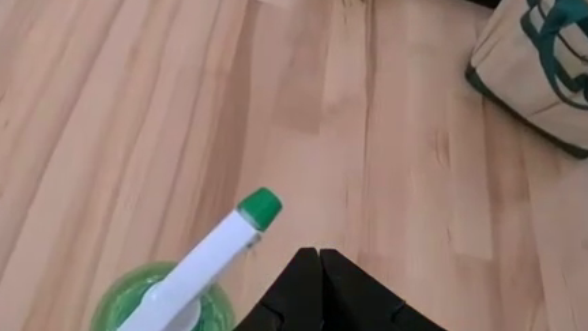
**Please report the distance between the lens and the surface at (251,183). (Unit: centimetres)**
37.3

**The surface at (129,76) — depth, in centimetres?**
38.9

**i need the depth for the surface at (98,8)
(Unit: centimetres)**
41.5

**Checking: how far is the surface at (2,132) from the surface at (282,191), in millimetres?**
224

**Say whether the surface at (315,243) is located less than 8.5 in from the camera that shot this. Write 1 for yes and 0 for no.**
0

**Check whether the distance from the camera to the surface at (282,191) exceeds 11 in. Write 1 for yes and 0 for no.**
1

